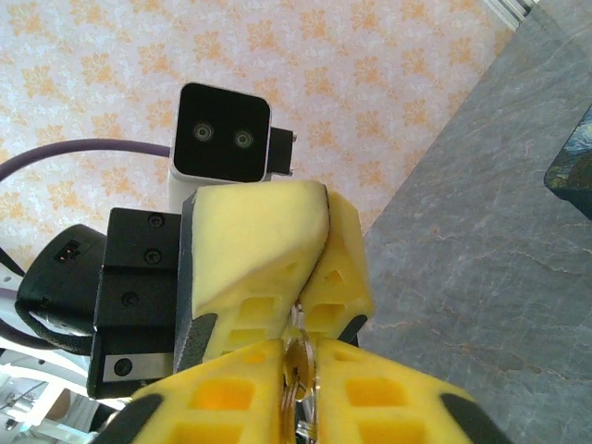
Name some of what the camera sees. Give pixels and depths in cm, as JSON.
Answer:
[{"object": "padlock", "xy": [302, 363], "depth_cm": 9.2}, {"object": "thin silvery shackle", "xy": [299, 316], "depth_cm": 9.1}]

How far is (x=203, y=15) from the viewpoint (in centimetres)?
60.4

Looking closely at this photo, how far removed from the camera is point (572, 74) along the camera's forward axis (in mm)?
415

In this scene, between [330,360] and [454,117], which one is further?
[454,117]

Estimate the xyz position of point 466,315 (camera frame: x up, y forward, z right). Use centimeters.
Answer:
(-9.1, 33.9, 15.7)

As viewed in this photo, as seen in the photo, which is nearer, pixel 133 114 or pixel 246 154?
pixel 246 154

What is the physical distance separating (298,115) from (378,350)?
1.404ft

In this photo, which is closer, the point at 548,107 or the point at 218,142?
the point at 218,142

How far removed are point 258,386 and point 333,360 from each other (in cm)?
1.8

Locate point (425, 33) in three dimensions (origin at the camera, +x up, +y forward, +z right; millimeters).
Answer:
(343, 663, 232)

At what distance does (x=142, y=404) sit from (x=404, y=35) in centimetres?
73.5

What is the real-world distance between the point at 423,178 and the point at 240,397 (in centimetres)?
55.6

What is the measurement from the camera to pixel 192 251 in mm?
90

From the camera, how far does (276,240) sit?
0.079m

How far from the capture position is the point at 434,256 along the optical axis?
0.434m

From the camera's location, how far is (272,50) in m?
0.631

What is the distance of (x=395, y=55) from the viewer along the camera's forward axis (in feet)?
2.178

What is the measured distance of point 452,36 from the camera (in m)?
0.671
